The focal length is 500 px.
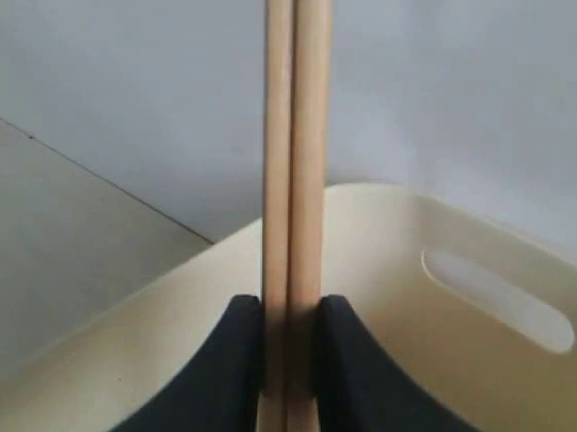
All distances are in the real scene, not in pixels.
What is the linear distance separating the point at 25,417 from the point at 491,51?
0.204m

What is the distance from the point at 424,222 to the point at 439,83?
68 millimetres

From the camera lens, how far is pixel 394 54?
20.3 cm

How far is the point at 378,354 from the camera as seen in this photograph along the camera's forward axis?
0.296 ft

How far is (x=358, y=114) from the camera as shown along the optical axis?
237 mm

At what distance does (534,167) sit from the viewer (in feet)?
0.637

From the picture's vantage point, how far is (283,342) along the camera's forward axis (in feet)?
0.350

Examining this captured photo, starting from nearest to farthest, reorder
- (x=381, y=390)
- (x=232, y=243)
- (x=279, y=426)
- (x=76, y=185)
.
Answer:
1. (x=381, y=390)
2. (x=279, y=426)
3. (x=232, y=243)
4. (x=76, y=185)

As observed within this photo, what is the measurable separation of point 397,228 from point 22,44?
0.408 meters

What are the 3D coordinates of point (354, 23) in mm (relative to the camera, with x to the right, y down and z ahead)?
(27, -80, 206)

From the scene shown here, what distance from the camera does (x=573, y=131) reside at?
175 millimetres

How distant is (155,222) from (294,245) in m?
0.403

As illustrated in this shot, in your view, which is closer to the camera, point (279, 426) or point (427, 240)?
point (279, 426)

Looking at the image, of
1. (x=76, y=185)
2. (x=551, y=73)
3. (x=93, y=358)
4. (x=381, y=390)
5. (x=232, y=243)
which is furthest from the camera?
(x=76, y=185)

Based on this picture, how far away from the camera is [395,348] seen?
293 millimetres

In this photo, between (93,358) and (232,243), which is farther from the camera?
(232,243)

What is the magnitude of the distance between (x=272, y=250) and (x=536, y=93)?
0.409ft

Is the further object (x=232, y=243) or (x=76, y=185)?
(x=76, y=185)

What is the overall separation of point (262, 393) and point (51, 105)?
0.499 meters

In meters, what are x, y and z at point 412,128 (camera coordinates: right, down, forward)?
(0.055, -0.039, 0.222)

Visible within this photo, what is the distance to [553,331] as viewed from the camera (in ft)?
0.762

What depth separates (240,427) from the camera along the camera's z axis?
7.6 cm

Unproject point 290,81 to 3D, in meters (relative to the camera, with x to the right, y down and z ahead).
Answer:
(0.000, -0.025, 0.093)
